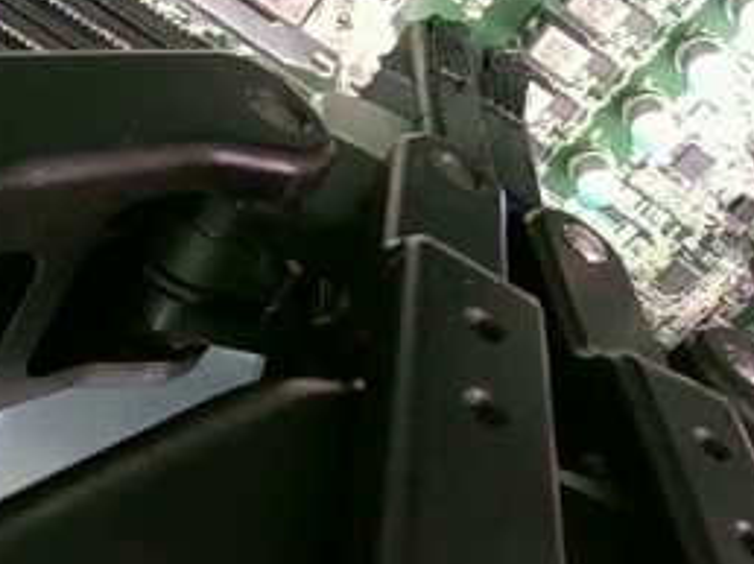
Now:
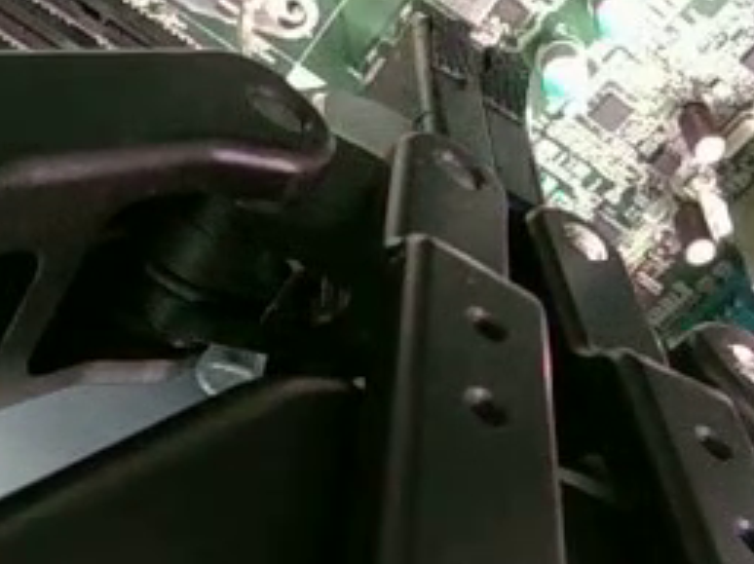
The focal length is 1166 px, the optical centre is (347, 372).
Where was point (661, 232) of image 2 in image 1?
[737, 276]
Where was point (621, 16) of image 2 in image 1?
[708, 72]
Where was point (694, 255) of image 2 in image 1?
out of view
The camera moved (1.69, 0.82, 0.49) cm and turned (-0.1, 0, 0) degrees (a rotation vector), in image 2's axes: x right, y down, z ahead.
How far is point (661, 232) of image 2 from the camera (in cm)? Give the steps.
Match in image 1: (737, 276)
Lens distortion: small
Without the rotation = (737, 276) rotated by (0.1, 0, 0) degrees = (737, 274)
Shift in x = 737 - 661 = 76 px
Pixels from centre = 737 - 347 = 390 px
Depth = (focal length × move right - pixels from centre × move ahead) / shift = (1166 × 1.69 - 390 × 0.49) / 76 = (1970.54 - 191.1) / 76 = 1779.44 / 76 = 23.4 cm
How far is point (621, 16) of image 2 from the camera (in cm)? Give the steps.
Match in image 1: (708, 72)
Lens distortion: small
Without the rotation = (708, 72) rotated by (0.1, 0, 0) degrees = (708, 70)
Shift in x = 708 - 621 = 87 px
Pixels from centre = 708 - 347 = 361 px
Depth = (focal length × move right - pixels from centre × move ahead) / shift = (1166 × 1.69 - 361 × 0.49) / 87 = (1970.54 - 176.89) / 87 = 1793.65 / 87 = 20.6 cm
